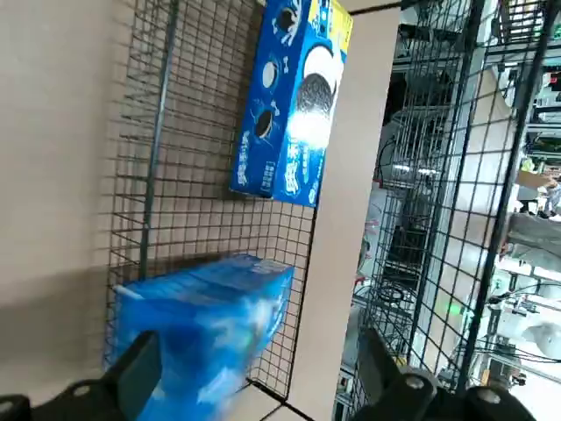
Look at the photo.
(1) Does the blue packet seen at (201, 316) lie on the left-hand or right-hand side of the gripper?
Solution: left
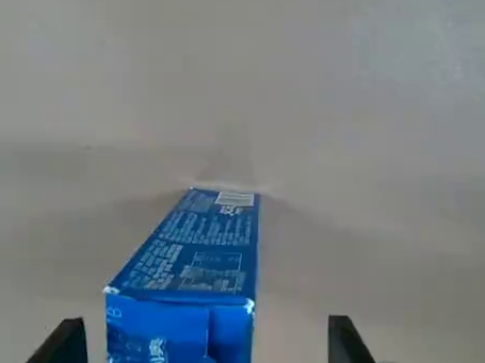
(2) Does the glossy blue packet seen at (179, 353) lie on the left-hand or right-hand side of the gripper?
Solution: left
